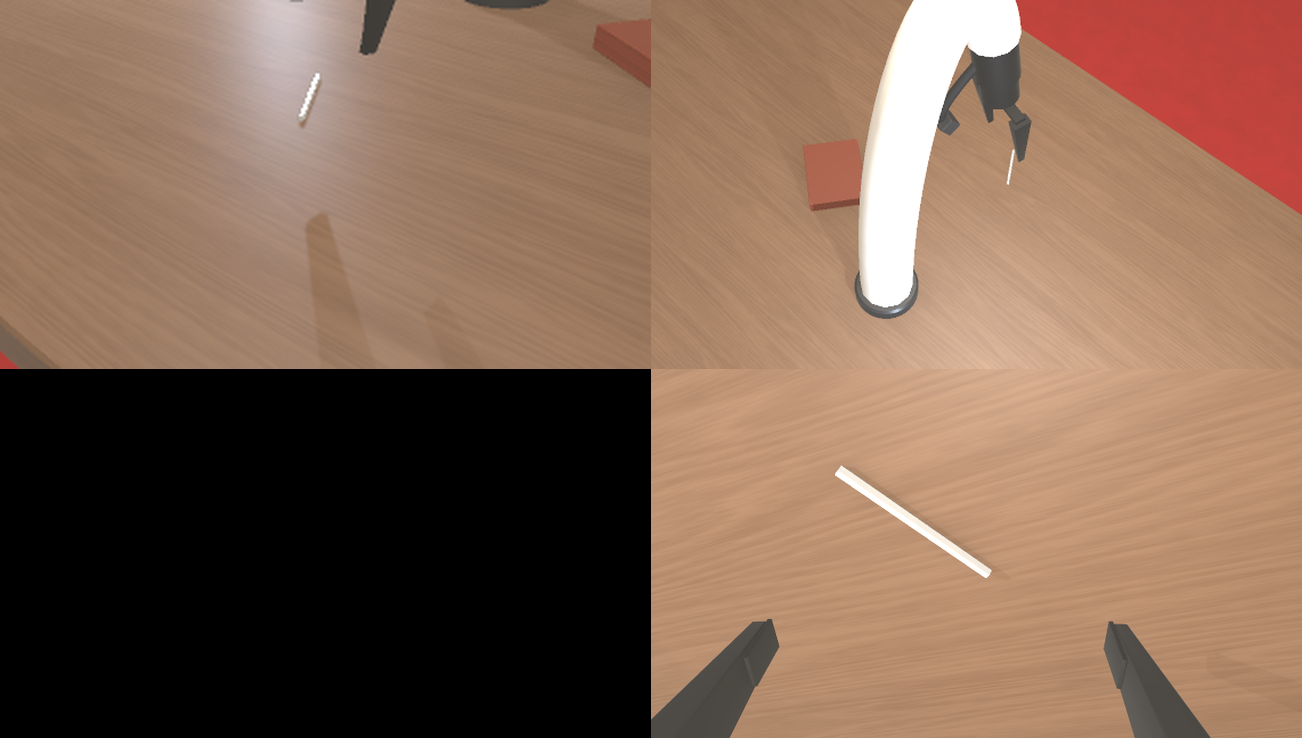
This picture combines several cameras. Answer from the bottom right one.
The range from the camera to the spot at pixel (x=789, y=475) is 161mm.
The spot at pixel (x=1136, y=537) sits 163mm from the camera.
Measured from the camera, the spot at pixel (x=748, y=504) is 170mm away.
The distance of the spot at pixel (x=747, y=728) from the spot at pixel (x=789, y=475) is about 190mm.
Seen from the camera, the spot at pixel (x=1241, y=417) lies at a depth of 133mm.
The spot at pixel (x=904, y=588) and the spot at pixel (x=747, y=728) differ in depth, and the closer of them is the spot at pixel (x=904, y=588).
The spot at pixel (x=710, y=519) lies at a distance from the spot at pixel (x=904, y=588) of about 78mm.
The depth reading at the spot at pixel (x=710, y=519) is 177mm.
